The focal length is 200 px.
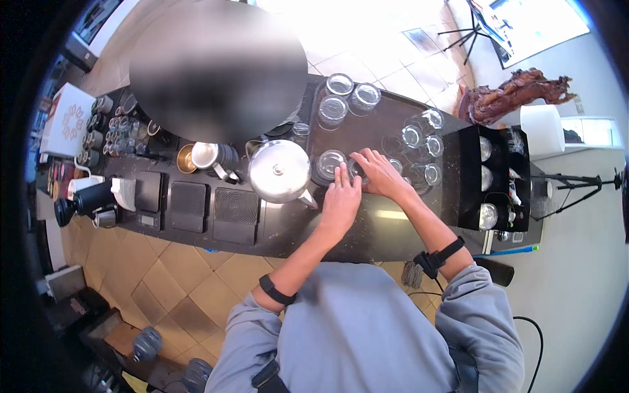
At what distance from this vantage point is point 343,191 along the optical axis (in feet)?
1.414

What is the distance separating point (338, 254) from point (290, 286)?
276 millimetres

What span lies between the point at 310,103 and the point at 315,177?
23.8 centimetres

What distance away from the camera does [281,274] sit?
359mm

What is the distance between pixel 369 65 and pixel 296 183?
5.613 feet

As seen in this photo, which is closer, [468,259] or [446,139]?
[468,259]

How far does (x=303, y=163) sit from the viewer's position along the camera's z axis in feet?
1.231

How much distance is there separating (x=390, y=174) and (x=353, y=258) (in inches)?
12.47

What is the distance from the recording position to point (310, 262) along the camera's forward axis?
0.382 meters

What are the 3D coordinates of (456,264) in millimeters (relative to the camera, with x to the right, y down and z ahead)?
(260, 137, 345)

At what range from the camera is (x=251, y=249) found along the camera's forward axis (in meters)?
0.556

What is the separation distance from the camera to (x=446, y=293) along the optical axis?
322mm

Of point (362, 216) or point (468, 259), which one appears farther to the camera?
point (362, 216)

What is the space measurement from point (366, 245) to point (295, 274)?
339mm

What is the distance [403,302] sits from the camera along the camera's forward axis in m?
0.307

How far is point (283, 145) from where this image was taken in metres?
0.363

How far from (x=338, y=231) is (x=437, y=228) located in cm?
20.5

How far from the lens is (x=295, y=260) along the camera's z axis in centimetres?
36.9

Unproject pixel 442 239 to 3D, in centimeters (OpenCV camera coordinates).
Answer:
(23.2, 8.5, 37.2)

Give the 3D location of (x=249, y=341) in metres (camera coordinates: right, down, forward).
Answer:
(-0.138, 0.238, 0.257)
